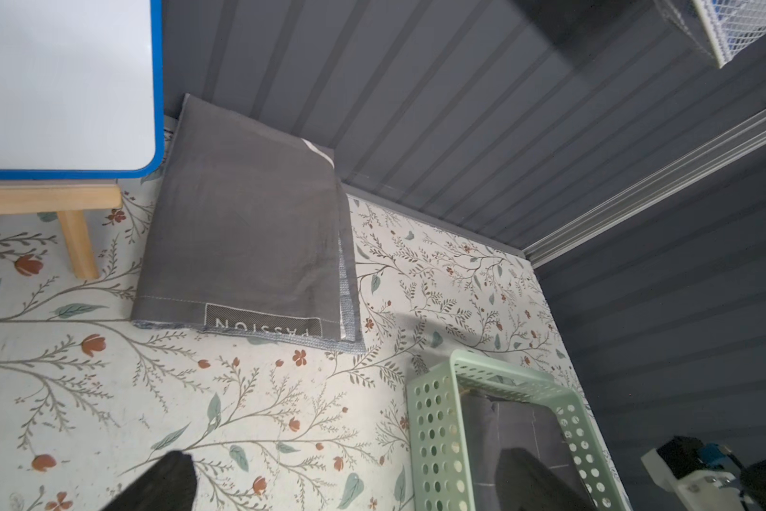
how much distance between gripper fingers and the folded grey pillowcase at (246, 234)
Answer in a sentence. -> From the end effector fingertips to the folded grey pillowcase at (246, 234) it is 0.271 m.
